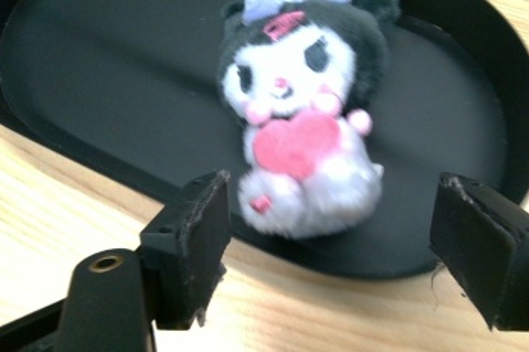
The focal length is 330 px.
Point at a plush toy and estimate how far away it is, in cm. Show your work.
Location: (304, 57)
Edge pixels: (232, 109), (371, 122)
Apparent size = √((371 − 232)² + (122 − 109)²) = 140 px
Real size ≈ 5.6 cm
Distance from the camera = focal length × real size ÷ apparent size = 330 × 5.6 ÷ 140 = 13.2 cm
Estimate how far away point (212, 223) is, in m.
0.09
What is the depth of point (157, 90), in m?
0.18
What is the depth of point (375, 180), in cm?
9.9
